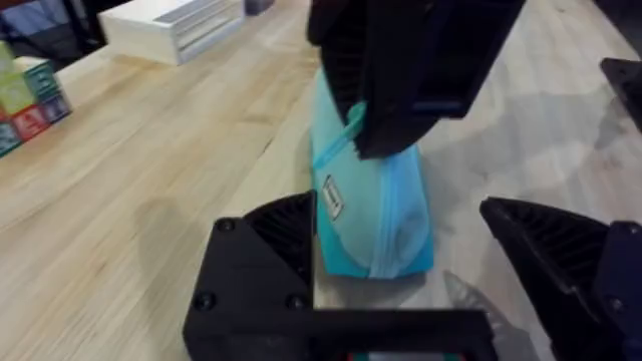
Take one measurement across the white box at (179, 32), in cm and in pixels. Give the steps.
Physical size ≈ 19.3 cm
Opposite edges: (105, 32), (229, 32)
Size in the image = 229 - 105 = 124 px
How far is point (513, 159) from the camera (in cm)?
39.0
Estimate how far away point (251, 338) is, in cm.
10.5
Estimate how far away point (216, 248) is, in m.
0.137
